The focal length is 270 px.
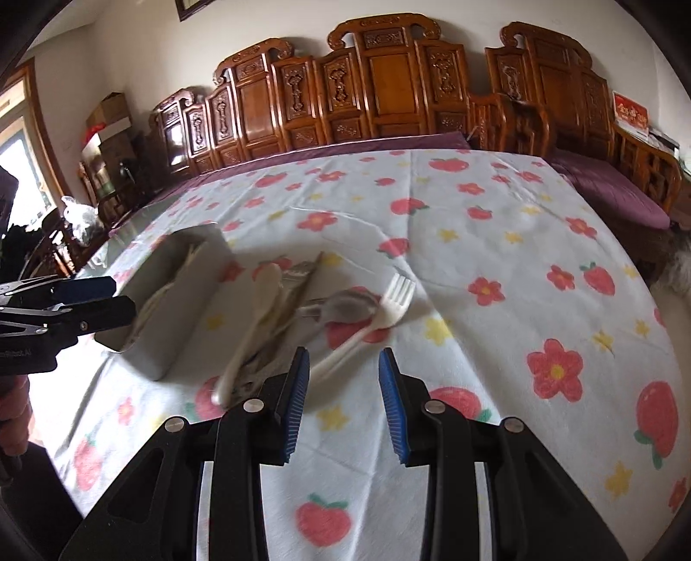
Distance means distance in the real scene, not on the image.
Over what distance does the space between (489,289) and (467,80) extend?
3.796 feet

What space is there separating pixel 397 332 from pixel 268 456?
0.162 metres

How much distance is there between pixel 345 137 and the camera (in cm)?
111.1

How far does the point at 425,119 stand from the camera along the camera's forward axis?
0.960 m

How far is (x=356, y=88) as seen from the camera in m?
0.957

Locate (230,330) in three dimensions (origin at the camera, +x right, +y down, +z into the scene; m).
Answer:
(-0.114, 0.039, 0.249)

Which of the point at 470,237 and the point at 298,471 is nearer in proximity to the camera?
the point at 298,471

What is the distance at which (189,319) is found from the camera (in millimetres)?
256

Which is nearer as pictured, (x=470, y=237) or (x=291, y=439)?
(x=291, y=439)

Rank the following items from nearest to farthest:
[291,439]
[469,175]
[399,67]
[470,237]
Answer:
[291,439]
[470,237]
[469,175]
[399,67]

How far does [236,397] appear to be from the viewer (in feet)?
0.616

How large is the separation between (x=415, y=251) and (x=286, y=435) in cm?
24.4

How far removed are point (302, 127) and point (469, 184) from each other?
107.2cm

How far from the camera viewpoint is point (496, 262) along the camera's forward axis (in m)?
0.243

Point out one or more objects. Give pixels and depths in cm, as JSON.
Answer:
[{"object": "tablecloth", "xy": [518, 258], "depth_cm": 23.9}, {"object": "tray", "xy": [172, 311], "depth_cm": 23.1}]

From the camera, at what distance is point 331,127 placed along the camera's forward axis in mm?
1100

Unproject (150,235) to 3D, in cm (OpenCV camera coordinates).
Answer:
(-48.9, -14.1, 53.3)

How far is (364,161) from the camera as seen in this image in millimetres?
518
